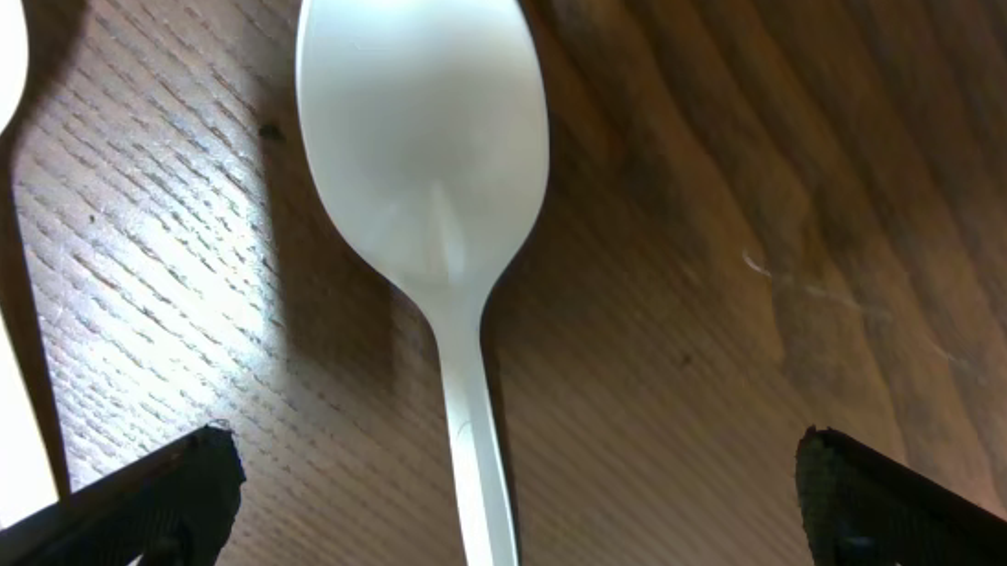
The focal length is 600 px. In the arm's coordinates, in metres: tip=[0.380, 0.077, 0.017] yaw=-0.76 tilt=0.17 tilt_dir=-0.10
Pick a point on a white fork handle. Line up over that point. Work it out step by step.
White fork handle: at (11, 445)
Where the gripper would land: (488, 374)
Offset right in the picture ~ -0.093 m
Offset up in the picture ~ -0.012 m
Picture right, in the arm's axes = (cos(yaw), sin(yaw)) = (cos(-0.76), sin(-0.76)) = (0.725, -0.689)
Picture up, in the arm's axes = (-sin(yaw), cos(yaw)) = (0.689, 0.725)
Move = offset right * picture right + offset up * picture up = -0.093 * (0.725, -0.689) + (-0.012) * (0.689, 0.725) = (-0.076, 0.055) m
Goal = tip + move = (0.380, 0.077) + (-0.076, 0.055) = (0.304, 0.132) m
Length of the move = sqrt((-0.076)**2 + 0.055**2) = 0.094 m
Already lined up (within 0.02 m)? 0.094 >= 0.02, so no
